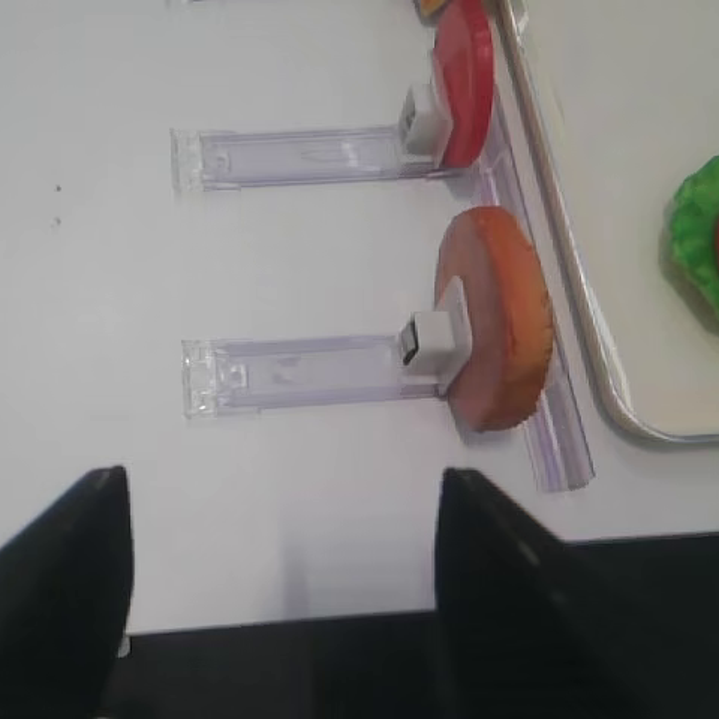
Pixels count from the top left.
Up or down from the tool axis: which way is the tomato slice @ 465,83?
Up.
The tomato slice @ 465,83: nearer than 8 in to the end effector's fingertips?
No.
